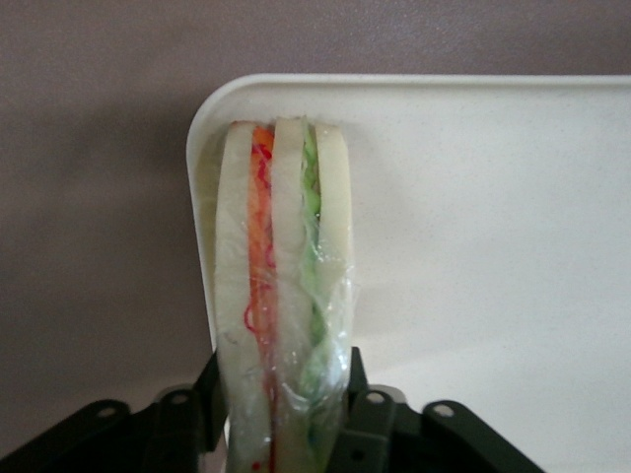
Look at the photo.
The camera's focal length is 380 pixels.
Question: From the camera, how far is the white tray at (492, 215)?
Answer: 185 mm.

